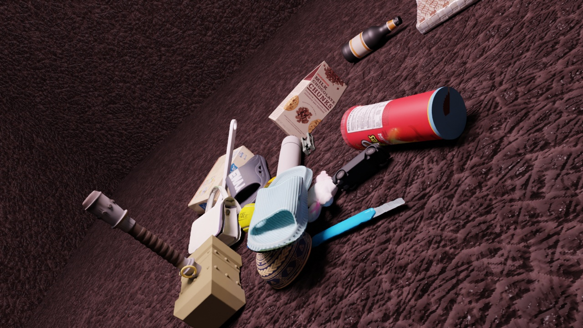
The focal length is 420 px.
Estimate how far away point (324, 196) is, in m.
0.780
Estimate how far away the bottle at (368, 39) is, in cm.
115.1
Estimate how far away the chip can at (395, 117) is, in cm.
72.2
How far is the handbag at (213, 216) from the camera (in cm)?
102.7
